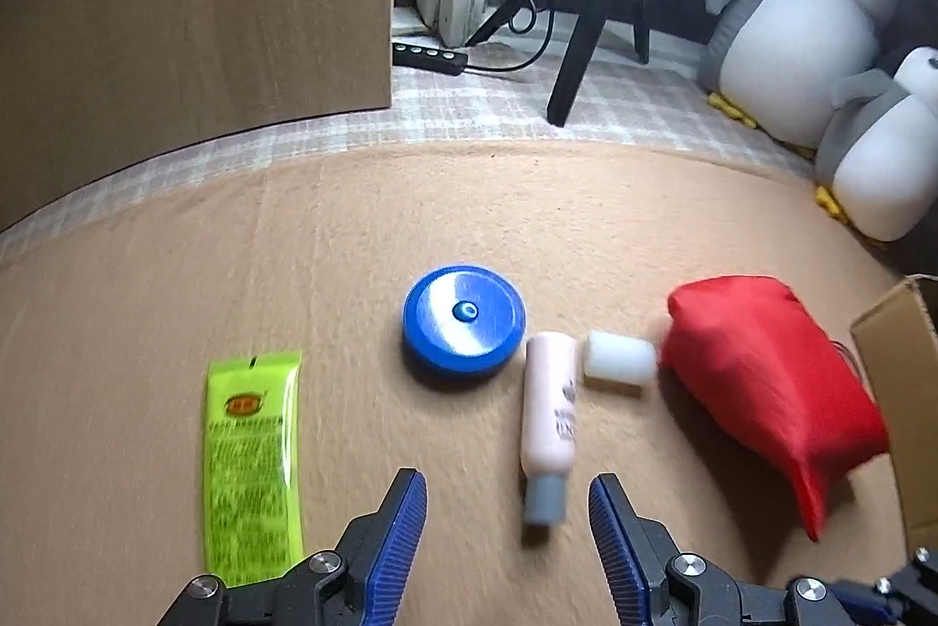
1. To make the red pouch bump the pink bottle at (549, 410) by a sideways shove, should the shove go leftward or rightward, as the camera sees it?
leftward
2. For someone standing behind the camera and looking the same way, is the red pouch to their left or right?
right
3. If the pink bottle at (549, 410)'s image x-coordinate (increasing rightward) were mistakenly reported using the green tube's, would the value be too small or too large?
too small
4. If the green tube slid sideways at a constant speed, which way, right or left, would get it out of the photo later?
right
